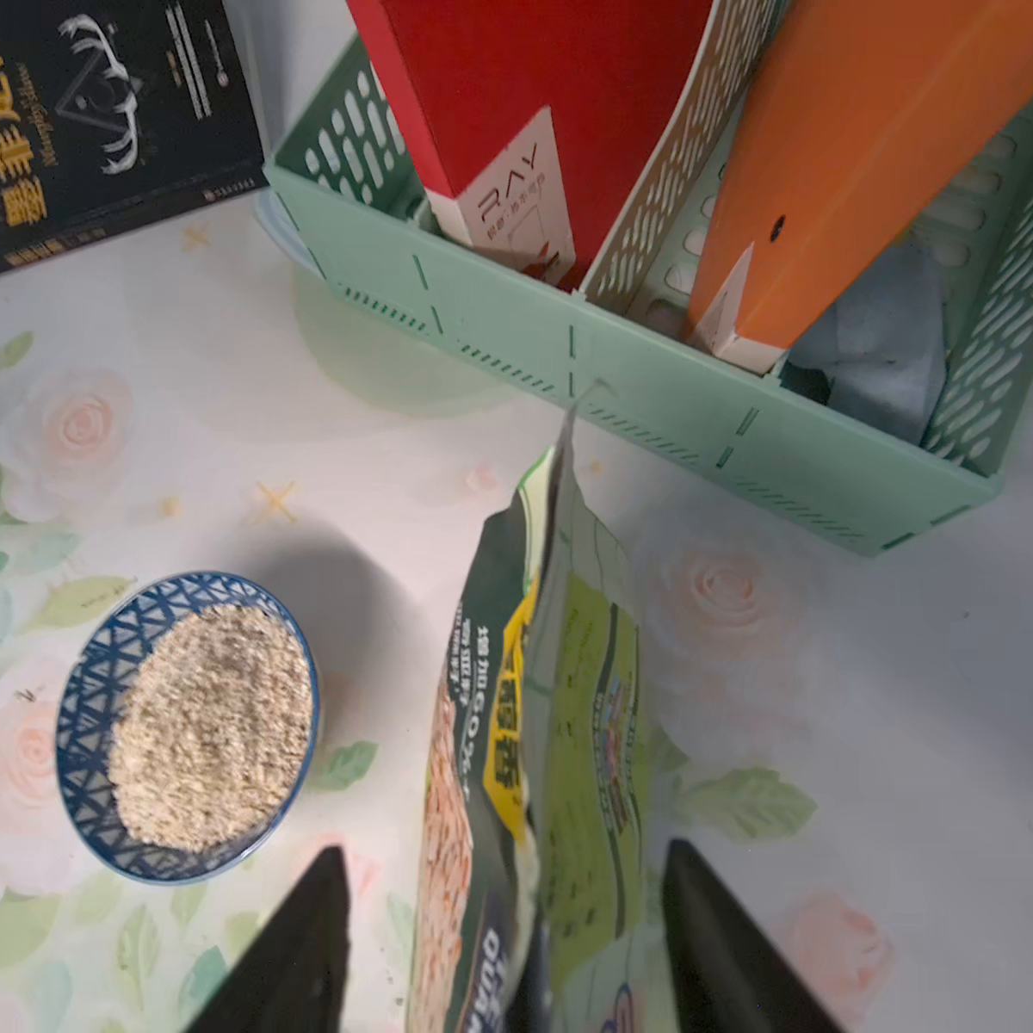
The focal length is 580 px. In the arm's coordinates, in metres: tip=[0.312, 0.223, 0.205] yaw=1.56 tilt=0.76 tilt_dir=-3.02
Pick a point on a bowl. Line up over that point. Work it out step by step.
Bowl: at (123, 640)
Going straight down, the gripper lands at: (541, 773)
Error right in the image ≈ -0.193 m
Error up in the image ≈ 0.054 m
Image right, in the arm's axes = (cos(yaw), sin(yaw)) = (cos(1.56), sin(1.56)) = (0.011, 1.000)
Image up, in the arm's axes = (-sin(yaw), cos(yaw)) = (-1.000, 0.011)
Move = error right × image right + error up × image up = -0.193 × (0.011, 1.000) + 0.054 × (-1.000, 0.011) = (-0.056, -0.192) m
Target = tip + move = (0.312, 0.223) + (-0.056, -0.192) = (0.256, 0.031) m
Distance to move = √((-0.056)² + (-0.192)²) = 0.200 m
Lined up before the move (within 0.02 m)? 0.200 ≥ 0.02, so no
